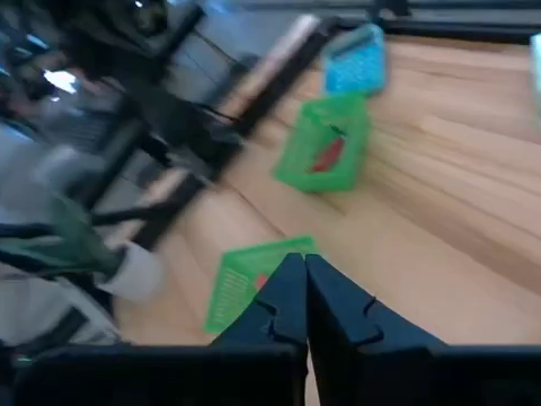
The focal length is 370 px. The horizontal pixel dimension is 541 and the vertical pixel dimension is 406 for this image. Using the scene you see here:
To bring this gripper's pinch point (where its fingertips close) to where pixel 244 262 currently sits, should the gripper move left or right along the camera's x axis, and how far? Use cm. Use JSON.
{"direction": "left", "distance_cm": 4.8}

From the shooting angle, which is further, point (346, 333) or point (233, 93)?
point (233, 93)

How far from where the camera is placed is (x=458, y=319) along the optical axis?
1.135ft

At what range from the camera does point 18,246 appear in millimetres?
590

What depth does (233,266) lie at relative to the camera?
1.692 feet

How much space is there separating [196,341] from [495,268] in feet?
1.31

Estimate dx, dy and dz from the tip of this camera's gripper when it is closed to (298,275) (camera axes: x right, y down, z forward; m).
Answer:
(-0.004, -0.002, -0.021)

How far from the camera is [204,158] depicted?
29.24 inches

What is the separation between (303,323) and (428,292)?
1.162 ft

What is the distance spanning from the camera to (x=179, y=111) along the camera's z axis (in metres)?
0.67

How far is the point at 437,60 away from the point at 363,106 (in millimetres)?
152

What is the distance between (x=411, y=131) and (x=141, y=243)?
548 mm

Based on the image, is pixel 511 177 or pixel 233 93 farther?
pixel 233 93

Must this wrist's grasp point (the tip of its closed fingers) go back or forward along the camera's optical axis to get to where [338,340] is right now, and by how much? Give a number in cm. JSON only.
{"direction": "back", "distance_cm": 3.9}

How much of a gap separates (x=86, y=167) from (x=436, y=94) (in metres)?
0.95

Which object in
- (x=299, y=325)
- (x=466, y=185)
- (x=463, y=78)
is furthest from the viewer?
(x=463, y=78)

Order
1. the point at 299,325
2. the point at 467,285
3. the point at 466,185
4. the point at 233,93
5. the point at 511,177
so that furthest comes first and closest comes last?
the point at 233,93, the point at 466,185, the point at 511,177, the point at 467,285, the point at 299,325

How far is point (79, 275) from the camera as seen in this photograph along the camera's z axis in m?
0.67

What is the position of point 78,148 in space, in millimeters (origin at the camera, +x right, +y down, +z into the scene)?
(-627, -178, 1187)

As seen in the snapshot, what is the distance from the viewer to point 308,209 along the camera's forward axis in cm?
54.3

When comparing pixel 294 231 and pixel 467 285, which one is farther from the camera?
pixel 294 231

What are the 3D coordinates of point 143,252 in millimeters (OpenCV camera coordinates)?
(-232, 90, 667)

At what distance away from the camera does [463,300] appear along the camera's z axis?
35.2 centimetres

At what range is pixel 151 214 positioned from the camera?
0.72 m

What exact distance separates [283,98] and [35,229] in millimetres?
514

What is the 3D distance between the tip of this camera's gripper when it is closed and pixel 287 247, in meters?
0.36

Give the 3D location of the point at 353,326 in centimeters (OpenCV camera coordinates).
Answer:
(1.5, 2.2, 6.5)
